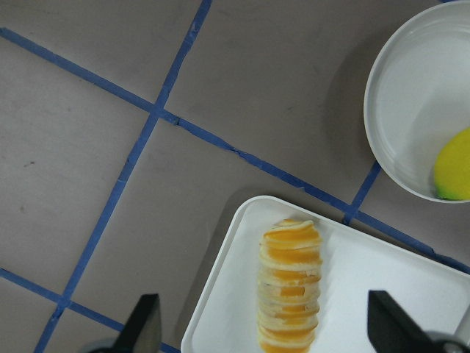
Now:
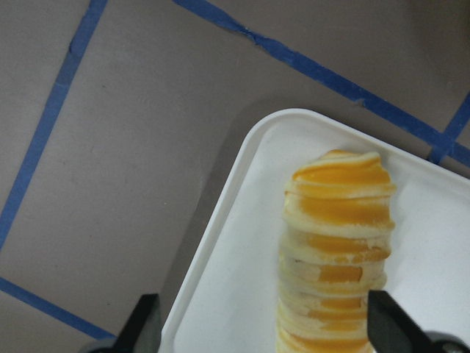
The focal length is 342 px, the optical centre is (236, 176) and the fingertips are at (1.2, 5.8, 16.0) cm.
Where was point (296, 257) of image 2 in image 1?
[267, 282]
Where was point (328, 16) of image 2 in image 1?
[281, 141]
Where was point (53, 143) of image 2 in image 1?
[115, 215]
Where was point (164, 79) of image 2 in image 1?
[185, 177]
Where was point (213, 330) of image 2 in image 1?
[217, 330]
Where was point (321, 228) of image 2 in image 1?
[280, 266]
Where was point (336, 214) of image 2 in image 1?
[288, 257]
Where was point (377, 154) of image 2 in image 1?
[311, 221]
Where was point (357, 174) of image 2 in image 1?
[299, 235]
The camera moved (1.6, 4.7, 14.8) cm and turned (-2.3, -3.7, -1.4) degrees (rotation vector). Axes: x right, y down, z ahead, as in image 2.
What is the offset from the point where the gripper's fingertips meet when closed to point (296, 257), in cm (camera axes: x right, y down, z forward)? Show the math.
Same point in image 1: (267, 282)
Lens distortion: small
Corrected for the turn = (267, 282) rotated by (2.3, 3.7, 1.4) degrees = (287, 269)
Parallax in y = 269 - 257 = 12 px
Pixels from centre = 269 - 176 = 93 px
Depth = (focal length · move down - pixels from centre · move ahead) / parallax = (342 · 4.7 - 93 · 14.8) / 12 = (1607.4 - 1376.4) / 12 = 231 / 12 = 19.2 cm
Right of the camera = (x - centre x) · depth / focal length = (296 - 236) · 19.2 / 342 = 3.4 cm
Down from the camera = (y - centre y) · depth / focal length = (257 - 176) · 19.2 / 342 = 4.5 cm
Offset = (right, down, depth) - fingertips = (3.4, 4.5, 19.2) - (1.2, 5.8, 16.0) = (2.2, -1.3, 3.2) cm
If I closed now, would that point be between the fingertips? no
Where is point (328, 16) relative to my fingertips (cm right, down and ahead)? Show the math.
Same point in image 1: (281, 141)
Lens distortion: small
Corrected for the turn = (281, 141) rotated by (2.3, 3.7, 1.4) degrees = (305, 128)
Parallax in y = 128 - 16 = 112 px
Pixels from centre = 128 - 176 = -48 px
Depth = (focal length · move down - pixels from centre · move ahead) / parallax = (342 · 4.7 - (-48) · 14.8) / 112 = (1607.4 - (-710.4)) / 112 = 2317.8 / 112 = 20.7 cm
Right of the camera = (x - centre x) · depth / focal length = (328 - 236) · 20.7 / 342 = 5.6 cm
Down from the camera = (y - centre y) · depth / focal length = (16 - 176) · 20.7 / 342 = -9.7 cm
Offset = (right, down, depth) - fingertips = (5.6, -9.7, 20.7) - (1.2, 5.8, 16.0) = (4.4, -15.5, 4.7) cm
If I closed now, would that point be between the fingertips? no
